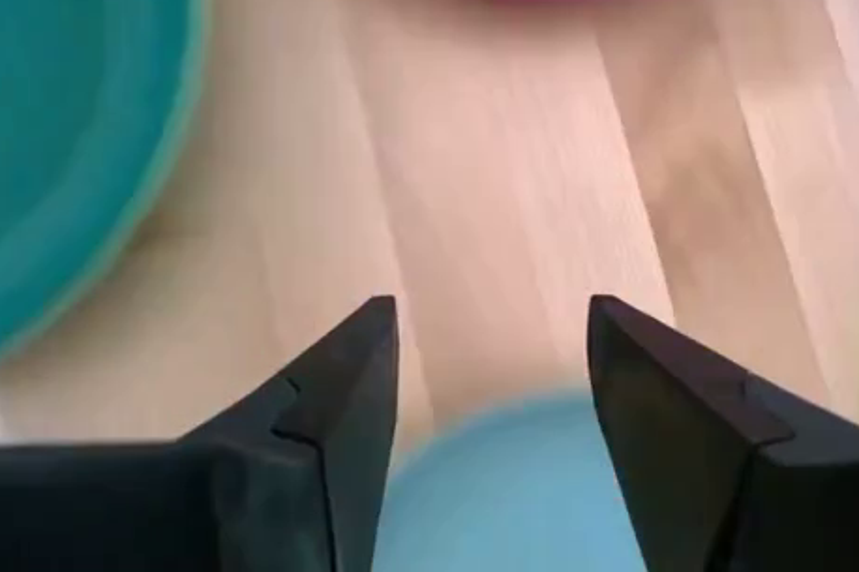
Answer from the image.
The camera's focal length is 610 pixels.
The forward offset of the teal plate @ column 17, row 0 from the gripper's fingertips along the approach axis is 13.0 cm.
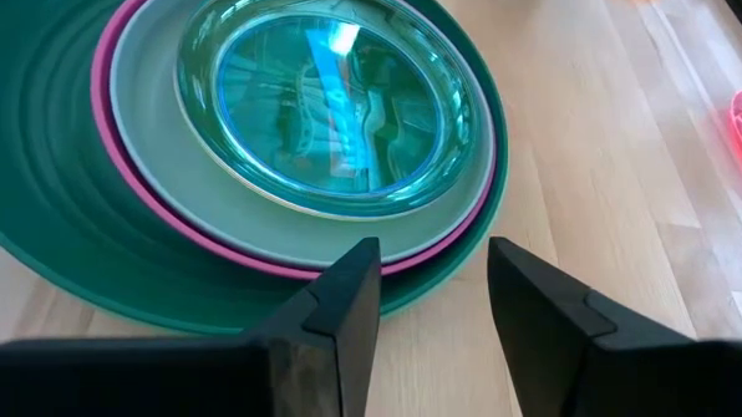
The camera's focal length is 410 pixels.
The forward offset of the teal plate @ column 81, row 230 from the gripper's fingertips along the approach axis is 3.9 cm.
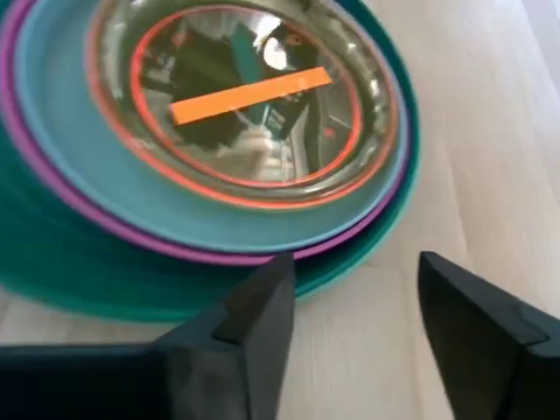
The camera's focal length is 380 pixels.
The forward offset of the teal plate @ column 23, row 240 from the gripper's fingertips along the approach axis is 3.1 cm.
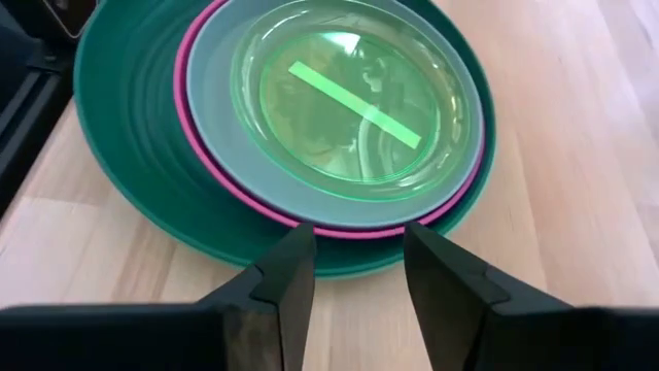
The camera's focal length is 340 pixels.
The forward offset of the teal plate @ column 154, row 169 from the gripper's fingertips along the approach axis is 7.2 cm.
